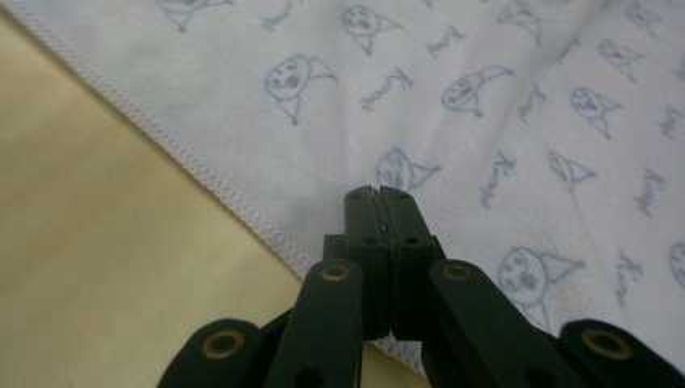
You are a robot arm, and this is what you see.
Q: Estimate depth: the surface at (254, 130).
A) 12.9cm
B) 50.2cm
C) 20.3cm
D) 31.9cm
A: A
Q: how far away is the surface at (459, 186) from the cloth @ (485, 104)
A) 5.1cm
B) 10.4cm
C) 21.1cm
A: A
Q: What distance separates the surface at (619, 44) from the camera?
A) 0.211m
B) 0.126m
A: A
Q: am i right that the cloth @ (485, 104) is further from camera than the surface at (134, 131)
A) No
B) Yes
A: B
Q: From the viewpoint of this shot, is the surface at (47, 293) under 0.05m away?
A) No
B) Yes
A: A
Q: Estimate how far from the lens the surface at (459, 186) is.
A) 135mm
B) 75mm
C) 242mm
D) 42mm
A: A
